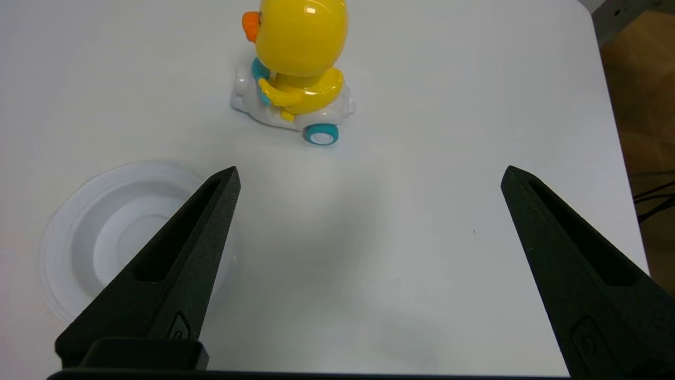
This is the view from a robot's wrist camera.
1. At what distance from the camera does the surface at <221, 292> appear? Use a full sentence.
The surface at <221, 292> has a depth from the camera of 9.0 inches.
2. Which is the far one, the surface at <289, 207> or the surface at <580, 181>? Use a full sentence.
In terms of distance to the camera, between the surface at <289, 207> and the surface at <580, 181> the larger belongs to the surface at <580, 181>.
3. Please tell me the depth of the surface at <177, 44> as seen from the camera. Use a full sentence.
The surface at <177, 44> lies at roughly 11.6 inches from the camera.
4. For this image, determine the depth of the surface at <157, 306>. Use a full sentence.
The surface at <157, 306> has a depth from the camera of 2.6 inches.
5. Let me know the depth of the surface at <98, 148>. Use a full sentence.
The depth at the surface at <98, 148> is 9.9 inches.
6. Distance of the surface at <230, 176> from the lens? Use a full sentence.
In camera coordinates, the surface at <230, 176> has a depth of 4.4 inches.
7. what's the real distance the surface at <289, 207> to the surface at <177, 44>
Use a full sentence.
Measured point to point, the surface at <289, 207> and the surface at <177, 44> are 7.0 inches apart.
